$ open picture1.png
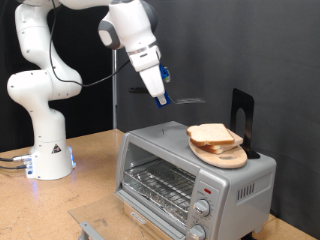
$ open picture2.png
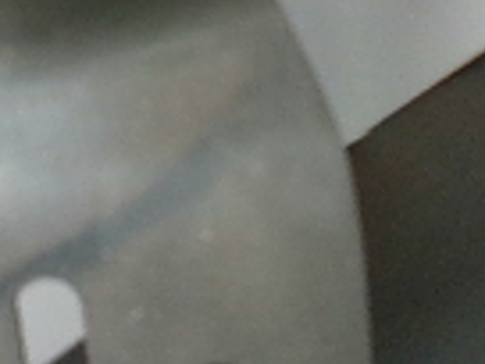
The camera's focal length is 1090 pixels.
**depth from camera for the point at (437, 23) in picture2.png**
17.9 centimeters

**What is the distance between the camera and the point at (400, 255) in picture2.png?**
41.4 centimeters

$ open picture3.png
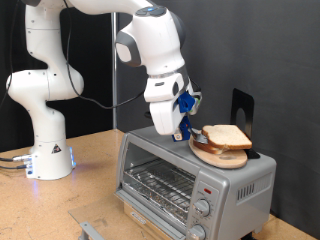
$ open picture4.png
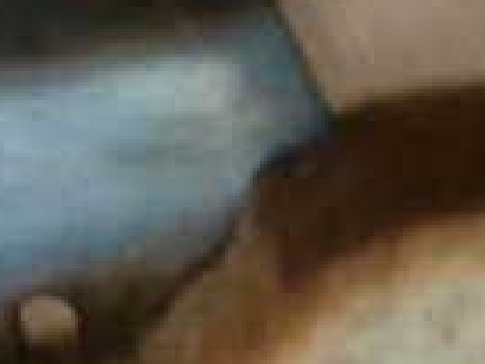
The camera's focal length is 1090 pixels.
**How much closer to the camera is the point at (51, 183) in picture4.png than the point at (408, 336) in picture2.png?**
30.7 centimeters

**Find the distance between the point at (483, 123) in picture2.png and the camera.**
44.0 centimeters

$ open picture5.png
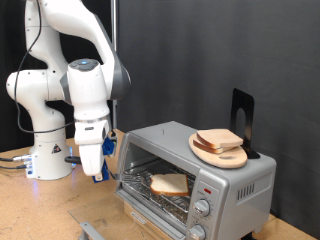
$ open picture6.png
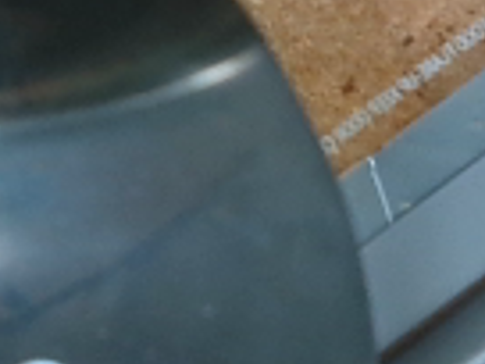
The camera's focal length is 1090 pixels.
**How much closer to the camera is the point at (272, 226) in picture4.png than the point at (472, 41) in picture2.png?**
10.6 centimeters

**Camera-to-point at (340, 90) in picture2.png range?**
18.3 centimeters

